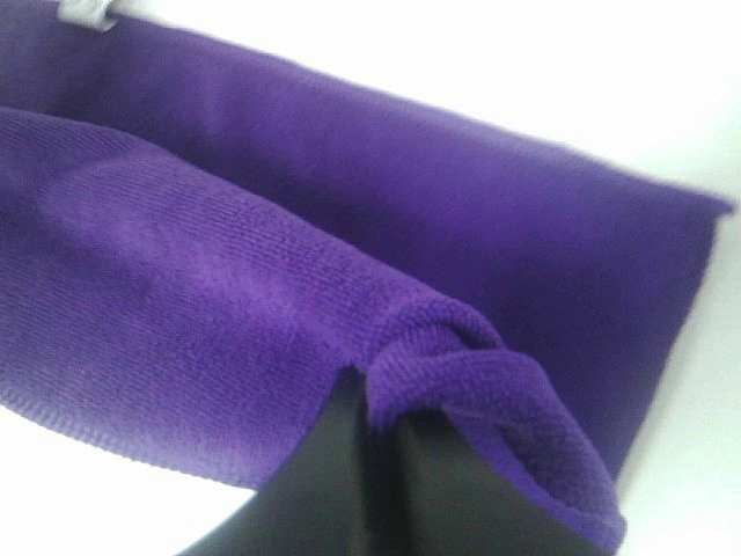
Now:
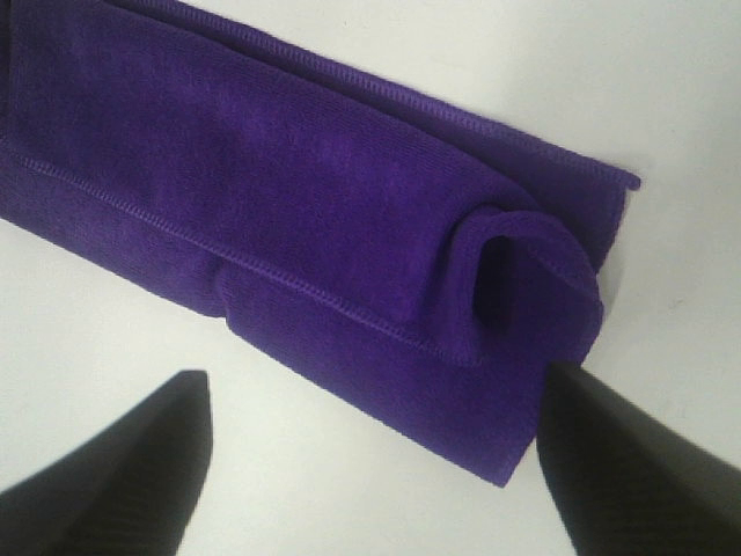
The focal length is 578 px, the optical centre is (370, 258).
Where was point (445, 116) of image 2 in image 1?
[491, 138]
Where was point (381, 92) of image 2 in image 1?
[419, 115]
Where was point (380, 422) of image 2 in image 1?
hidden
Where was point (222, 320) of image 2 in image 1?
hidden
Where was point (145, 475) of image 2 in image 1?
on the gripper
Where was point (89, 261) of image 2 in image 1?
hidden
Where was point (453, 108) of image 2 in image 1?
[500, 129]
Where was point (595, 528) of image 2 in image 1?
on the gripper
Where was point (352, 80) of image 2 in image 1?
[386, 104]
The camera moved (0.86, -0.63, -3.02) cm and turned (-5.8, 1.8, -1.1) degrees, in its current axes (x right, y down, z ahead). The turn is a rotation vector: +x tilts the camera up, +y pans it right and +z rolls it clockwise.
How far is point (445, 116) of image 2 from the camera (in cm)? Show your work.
Match in image 1: (491, 138)
Lens distortion: small
Corrected for the turn = (491, 138) rotated by (5.8, -1.8, 1.1) degrees = (478, 79)
Parallax in y = 79 - 116 = -37 px
Pixels from centre = 79 - 258 = -179 px
Depth = (focal length * move down - pixels from centre * move ahead) / parallax = (578 * (-0.63) - (-179) * (-3.02)) / (-37) = (-364.14 - 540.58) / (-37) = -904.72 / (-37) = 24.5 cm
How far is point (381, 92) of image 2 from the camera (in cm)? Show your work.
Match in image 1: (419, 115)
Lens distortion: small
Corrected for the turn = (419, 115) rotated by (5.8, -1.8, 1.1) degrees = (405, 52)
Parallax in y = 52 - 92 = -40 px
Pixels from centre = 52 - 258 = -206 px
Depth = (focal length * move down - pixels from centre * move ahead) / parallax = (578 * (-0.63) - (-206) * (-3.02)) / (-40) = (-364.14 - 622.12) / (-40) = -986.26 / (-40) = 24.7 cm
